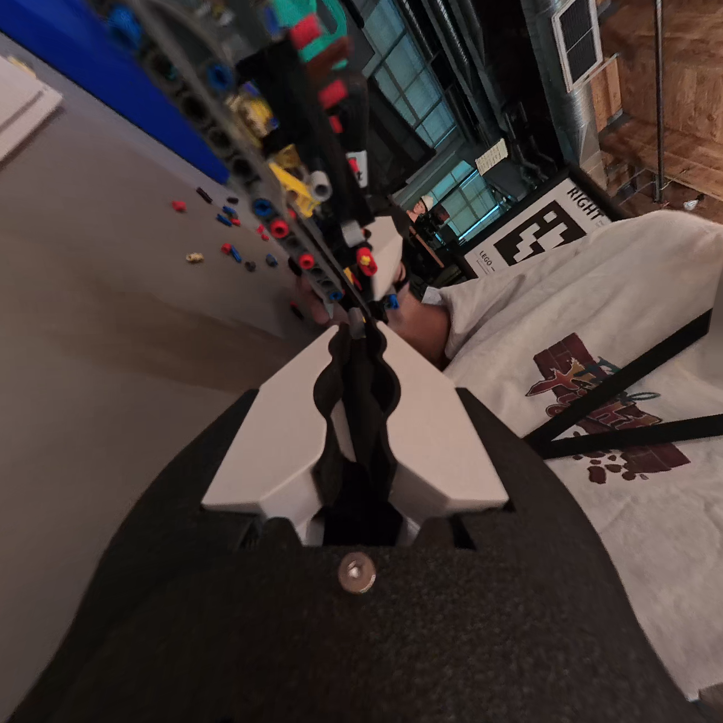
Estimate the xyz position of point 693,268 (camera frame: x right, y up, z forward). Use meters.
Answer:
(0.306, 0.086, 0.280)

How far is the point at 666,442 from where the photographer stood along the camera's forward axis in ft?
0.766

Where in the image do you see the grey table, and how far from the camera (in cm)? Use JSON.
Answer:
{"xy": [98, 313], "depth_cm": 15.9}

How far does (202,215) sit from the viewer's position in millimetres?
291

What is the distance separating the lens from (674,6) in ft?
8.590

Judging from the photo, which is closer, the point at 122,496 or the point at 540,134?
the point at 122,496

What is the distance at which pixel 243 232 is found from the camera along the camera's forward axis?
33.0cm

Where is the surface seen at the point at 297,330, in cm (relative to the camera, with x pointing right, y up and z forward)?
(-6.2, 3.0, 29.6)

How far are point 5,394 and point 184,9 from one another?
14.1cm

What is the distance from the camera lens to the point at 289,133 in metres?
0.106

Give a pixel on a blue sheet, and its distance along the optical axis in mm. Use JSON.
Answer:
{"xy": [98, 66], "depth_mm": 255}

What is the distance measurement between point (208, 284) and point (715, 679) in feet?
1.380

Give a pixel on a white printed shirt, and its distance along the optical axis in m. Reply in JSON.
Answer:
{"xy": [586, 352], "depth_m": 0.305}

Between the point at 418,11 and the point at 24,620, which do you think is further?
the point at 418,11

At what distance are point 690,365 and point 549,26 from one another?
4118mm

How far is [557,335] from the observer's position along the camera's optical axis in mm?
333

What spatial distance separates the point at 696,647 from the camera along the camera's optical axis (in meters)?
0.190

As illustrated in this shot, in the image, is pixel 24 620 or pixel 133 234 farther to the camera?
pixel 133 234

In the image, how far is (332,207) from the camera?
0.438 feet

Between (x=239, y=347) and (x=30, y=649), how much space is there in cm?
16.5
